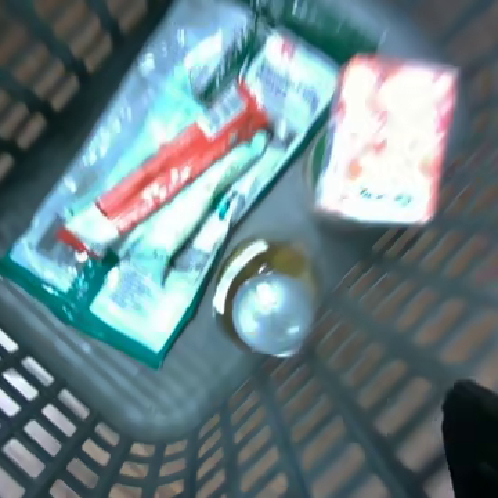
the pink box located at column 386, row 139 lateral position vs fingertips: Right: 8.5 cm
the toothpaste pack distance from fingertips: 22.5 cm
